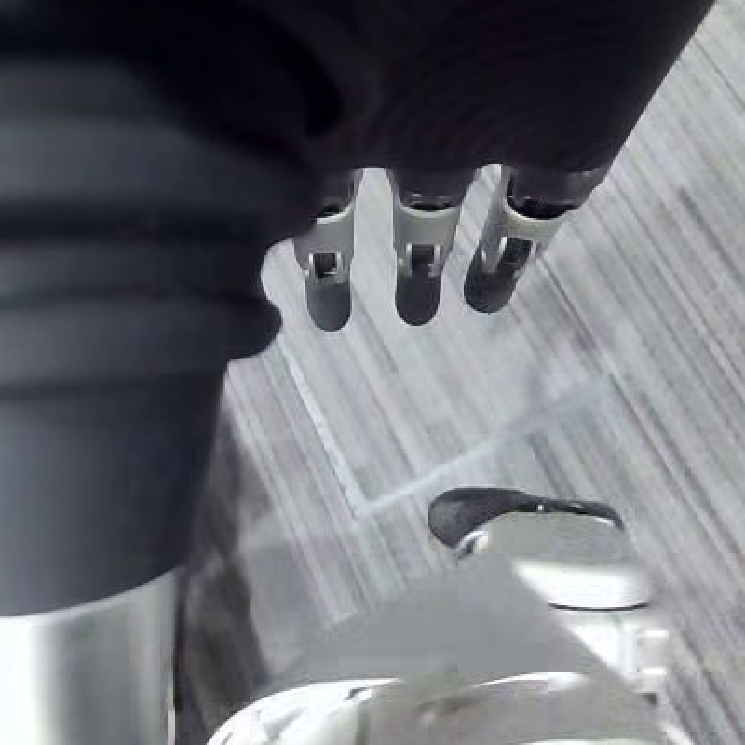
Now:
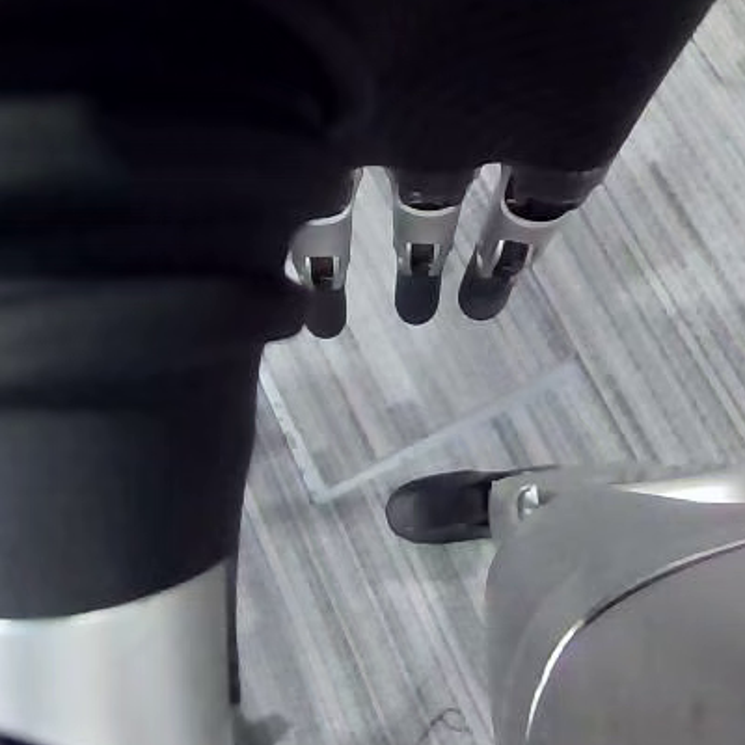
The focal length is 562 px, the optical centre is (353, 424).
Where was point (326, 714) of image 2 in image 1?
hidden
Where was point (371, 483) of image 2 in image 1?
[410, 498]
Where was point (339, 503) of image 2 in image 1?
[380, 518]
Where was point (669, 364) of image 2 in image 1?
[702, 381]
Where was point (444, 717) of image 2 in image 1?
hidden
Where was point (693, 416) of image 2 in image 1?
[727, 432]
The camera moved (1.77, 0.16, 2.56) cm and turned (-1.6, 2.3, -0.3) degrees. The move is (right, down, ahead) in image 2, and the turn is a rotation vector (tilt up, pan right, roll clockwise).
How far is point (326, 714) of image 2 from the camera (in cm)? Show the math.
Match in image 1: hidden, so can't triangulate
Depth: about 55.9 cm
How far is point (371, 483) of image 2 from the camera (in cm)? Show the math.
Match in image 1: (410, 498)
Lens distortion: small
Without the rotation = (410, 498) rotated by (1.6, -2.3, 0.3) degrees = (387, 482)
Parallax in x = 387 - 371 = 16 px
Pixels from centre = 387 - 353 = 34 px
Depth = (focal length * move right - pixels from centre * move ahead) / parallax = (562 * 1.77 - 34 * 2.56) / 16 = (994.74 - 87.04) / 16 = 907.7 / 16 = 56.7 cm
